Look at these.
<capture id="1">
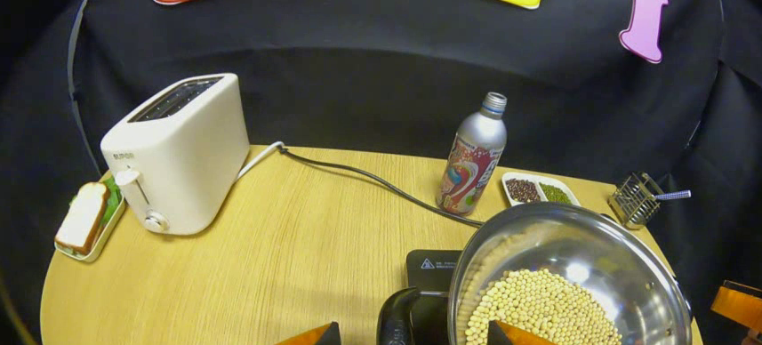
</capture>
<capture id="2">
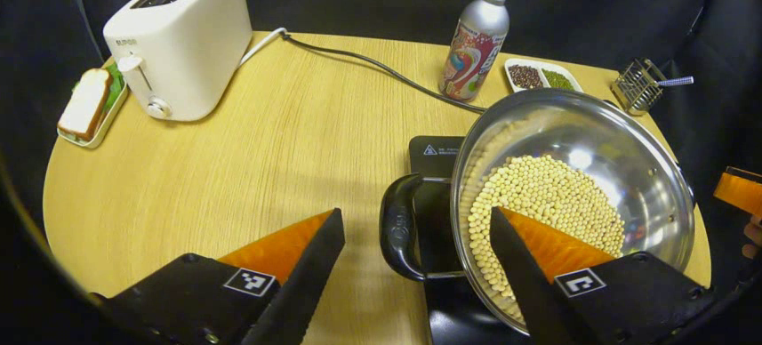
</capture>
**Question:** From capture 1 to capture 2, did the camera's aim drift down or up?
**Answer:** down

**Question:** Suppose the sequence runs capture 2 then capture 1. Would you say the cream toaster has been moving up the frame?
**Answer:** no

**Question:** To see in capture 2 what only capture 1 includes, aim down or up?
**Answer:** up

